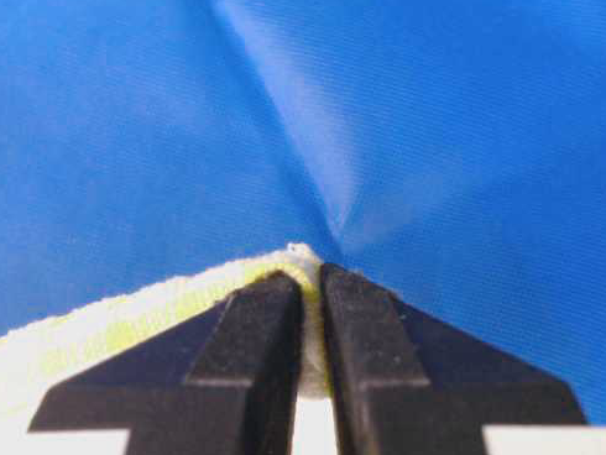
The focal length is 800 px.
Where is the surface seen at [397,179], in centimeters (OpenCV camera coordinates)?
(3.1, -1.5, 26.0)

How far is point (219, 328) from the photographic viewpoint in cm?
10.8

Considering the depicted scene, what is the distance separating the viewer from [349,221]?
25.7cm

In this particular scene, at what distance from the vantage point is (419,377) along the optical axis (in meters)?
0.09

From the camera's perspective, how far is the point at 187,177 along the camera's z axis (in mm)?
262

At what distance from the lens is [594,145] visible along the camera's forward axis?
26.2 cm

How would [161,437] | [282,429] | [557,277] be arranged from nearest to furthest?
1. [161,437]
2. [282,429]
3. [557,277]

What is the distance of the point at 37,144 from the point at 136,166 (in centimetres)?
3.4

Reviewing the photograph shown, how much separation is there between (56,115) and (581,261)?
0.579 ft

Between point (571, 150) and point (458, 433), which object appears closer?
point (458, 433)

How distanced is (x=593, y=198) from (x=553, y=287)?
33 millimetres

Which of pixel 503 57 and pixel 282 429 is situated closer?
pixel 282 429

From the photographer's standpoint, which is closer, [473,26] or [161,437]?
[161,437]

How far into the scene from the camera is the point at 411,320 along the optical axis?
0.371ft

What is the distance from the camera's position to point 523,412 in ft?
0.27

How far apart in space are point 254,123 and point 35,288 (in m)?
0.09

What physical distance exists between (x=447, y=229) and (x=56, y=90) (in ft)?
0.45

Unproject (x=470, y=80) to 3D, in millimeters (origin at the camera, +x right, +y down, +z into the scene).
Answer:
(56, -49, 269)

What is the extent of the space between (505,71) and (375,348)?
0.19 m

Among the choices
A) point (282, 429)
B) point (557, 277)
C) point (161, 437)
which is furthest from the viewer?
point (557, 277)

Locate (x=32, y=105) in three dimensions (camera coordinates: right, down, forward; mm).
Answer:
(-90, -40, 270)

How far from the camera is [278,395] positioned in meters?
0.10

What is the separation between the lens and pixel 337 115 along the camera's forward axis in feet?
0.88
